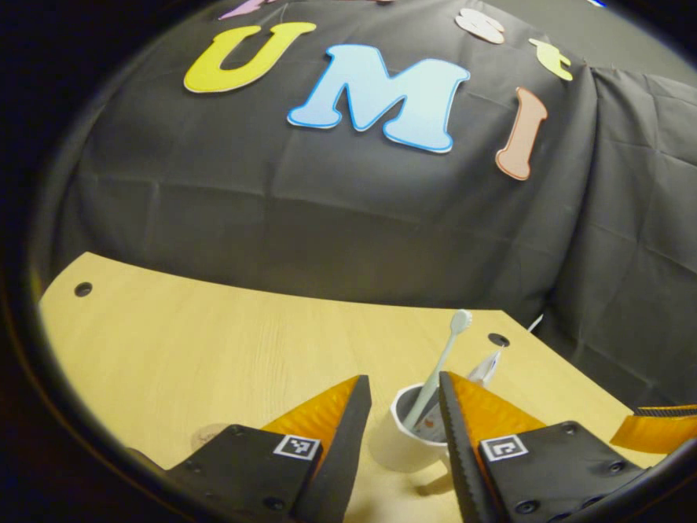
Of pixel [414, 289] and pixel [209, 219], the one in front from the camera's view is pixel [209, 219].
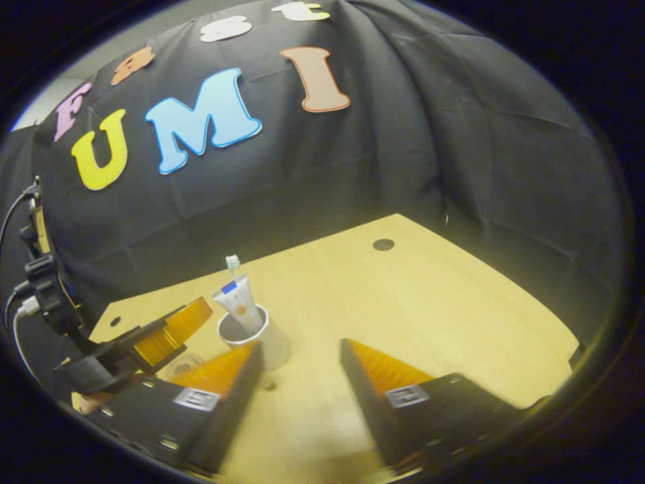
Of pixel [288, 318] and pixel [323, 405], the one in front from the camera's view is pixel [323, 405].
